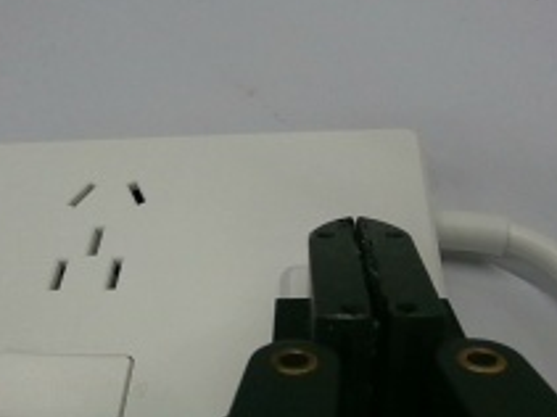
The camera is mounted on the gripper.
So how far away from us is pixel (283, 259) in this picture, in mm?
123
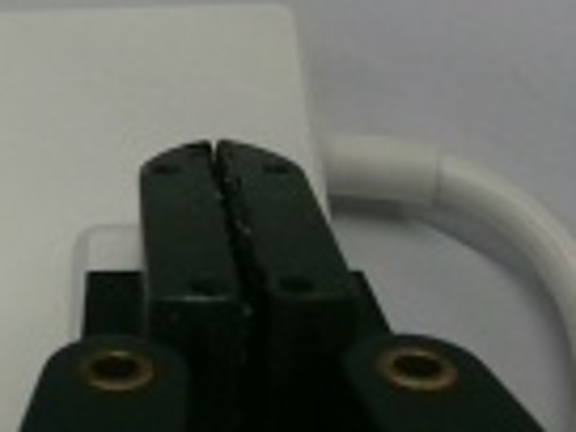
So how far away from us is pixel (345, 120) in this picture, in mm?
165
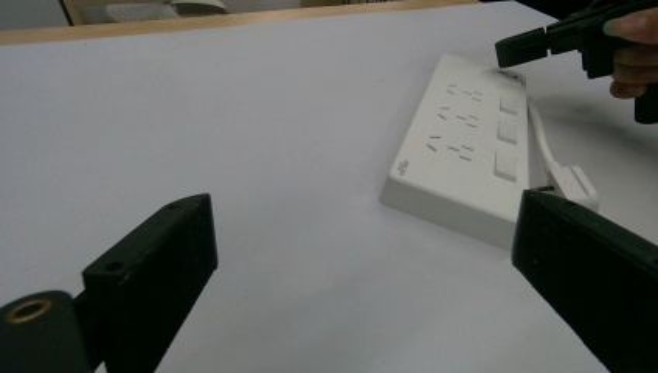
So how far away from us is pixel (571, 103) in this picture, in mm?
352
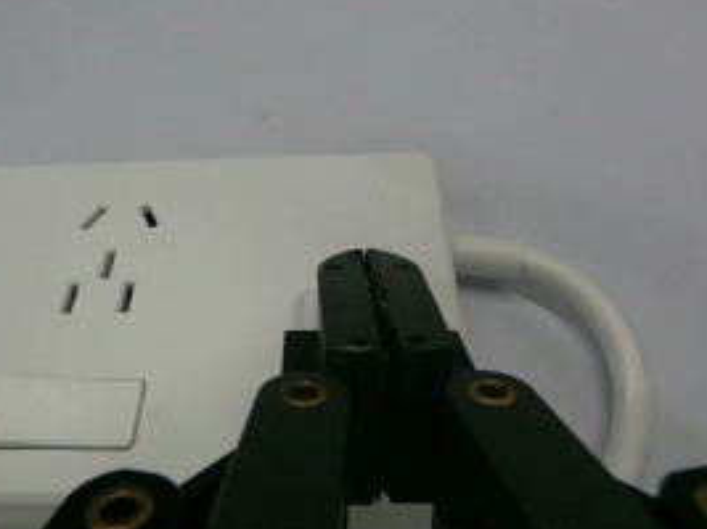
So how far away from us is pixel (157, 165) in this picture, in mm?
145
